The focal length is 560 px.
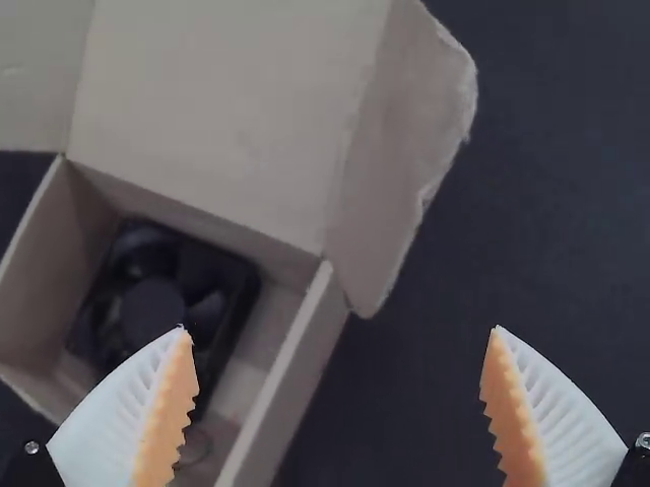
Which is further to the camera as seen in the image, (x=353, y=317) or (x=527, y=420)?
(x=353, y=317)

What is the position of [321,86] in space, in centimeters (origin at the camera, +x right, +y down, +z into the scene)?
(-0.5, -7.4, 23.5)

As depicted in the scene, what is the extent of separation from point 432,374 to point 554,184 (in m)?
0.152

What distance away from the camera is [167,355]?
127 mm

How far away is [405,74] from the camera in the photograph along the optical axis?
18.9 centimetres

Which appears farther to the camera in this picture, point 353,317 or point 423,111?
point 353,317

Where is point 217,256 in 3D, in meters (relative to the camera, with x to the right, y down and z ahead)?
(-0.065, 0.000, 0.312)

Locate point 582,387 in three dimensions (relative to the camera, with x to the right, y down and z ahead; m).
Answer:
(0.150, 0.079, 0.297)

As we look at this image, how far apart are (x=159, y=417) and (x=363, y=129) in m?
0.153

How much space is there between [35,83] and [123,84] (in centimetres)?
5.2

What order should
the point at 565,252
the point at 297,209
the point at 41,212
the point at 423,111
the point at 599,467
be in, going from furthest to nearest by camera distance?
the point at 565,252 → the point at 41,212 → the point at 297,209 → the point at 423,111 → the point at 599,467

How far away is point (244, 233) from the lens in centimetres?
26.9

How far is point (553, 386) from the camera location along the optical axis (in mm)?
113

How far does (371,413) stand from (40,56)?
0.273 meters

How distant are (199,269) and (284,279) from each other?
4.9 centimetres

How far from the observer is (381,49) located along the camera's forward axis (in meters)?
0.217

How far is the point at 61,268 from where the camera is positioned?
0.318m

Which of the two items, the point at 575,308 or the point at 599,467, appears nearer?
the point at 599,467

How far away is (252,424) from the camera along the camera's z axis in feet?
0.753

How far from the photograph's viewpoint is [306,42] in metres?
0.234

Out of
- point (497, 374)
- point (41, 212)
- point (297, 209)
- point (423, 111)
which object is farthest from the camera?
point (41, 212)

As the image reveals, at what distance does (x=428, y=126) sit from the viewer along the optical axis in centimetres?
16.7

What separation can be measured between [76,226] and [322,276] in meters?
0.174
